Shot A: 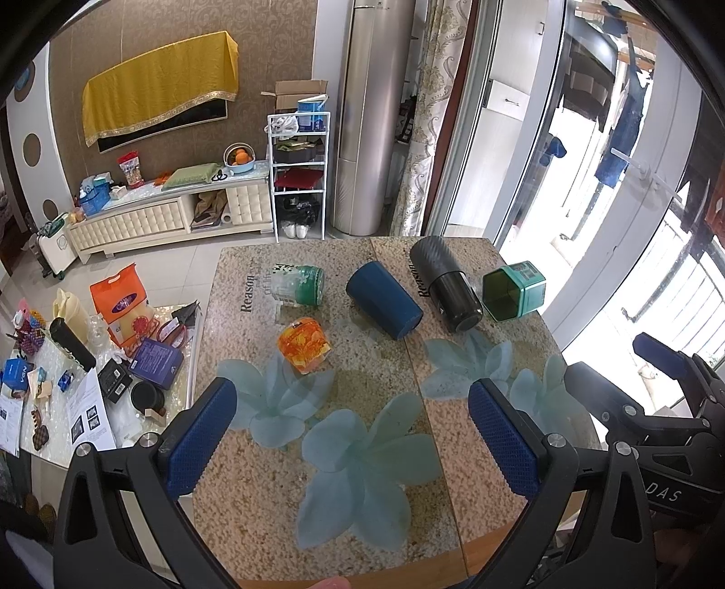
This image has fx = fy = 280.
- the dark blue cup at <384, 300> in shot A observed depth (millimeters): 435
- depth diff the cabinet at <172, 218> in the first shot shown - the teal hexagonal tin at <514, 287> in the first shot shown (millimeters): 1146
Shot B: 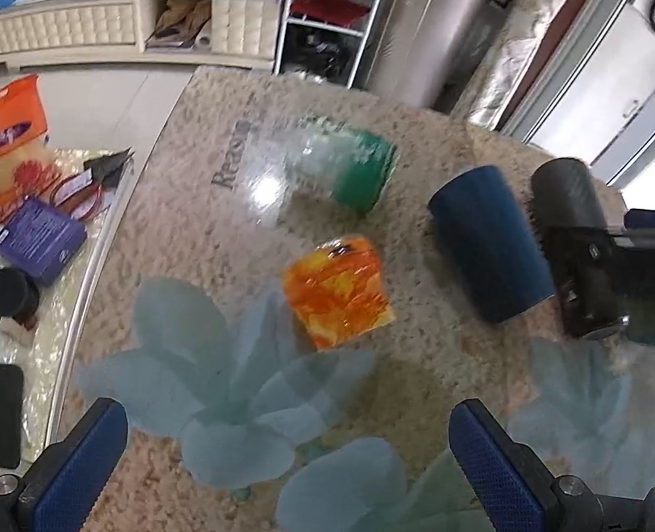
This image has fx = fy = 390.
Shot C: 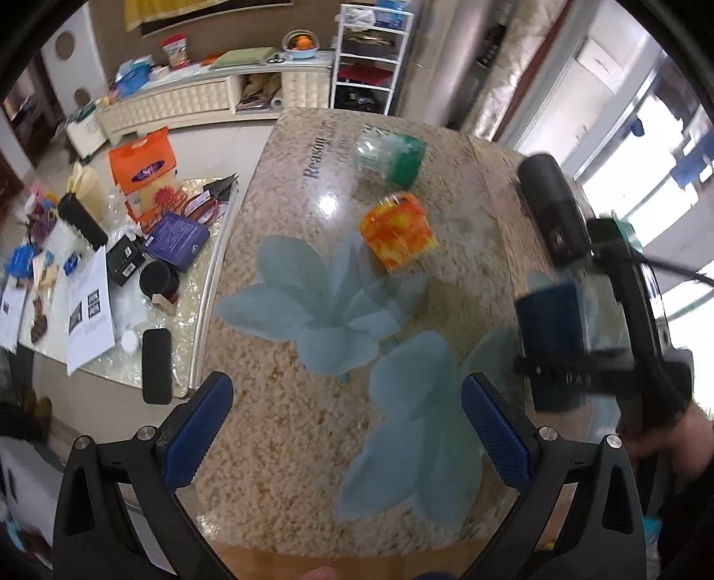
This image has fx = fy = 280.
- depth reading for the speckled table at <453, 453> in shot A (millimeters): 335
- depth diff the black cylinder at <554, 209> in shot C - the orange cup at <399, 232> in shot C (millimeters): 63
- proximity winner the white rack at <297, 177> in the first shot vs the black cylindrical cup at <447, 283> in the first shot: black cylindrical cup
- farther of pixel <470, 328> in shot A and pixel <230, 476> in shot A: pixel <470, 328> in shot A
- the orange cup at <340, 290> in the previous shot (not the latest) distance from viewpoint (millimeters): 231
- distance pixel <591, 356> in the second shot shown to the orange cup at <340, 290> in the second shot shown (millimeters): 308
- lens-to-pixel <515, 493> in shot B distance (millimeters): 70
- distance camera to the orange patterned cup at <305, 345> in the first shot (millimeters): 365
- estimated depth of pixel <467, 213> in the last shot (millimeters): 340
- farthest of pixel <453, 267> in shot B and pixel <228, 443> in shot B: pixel <453, 267> in shot B
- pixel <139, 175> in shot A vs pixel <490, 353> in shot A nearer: pixel <490, 353> in shot A
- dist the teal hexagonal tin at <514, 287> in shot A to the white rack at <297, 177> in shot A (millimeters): 1663
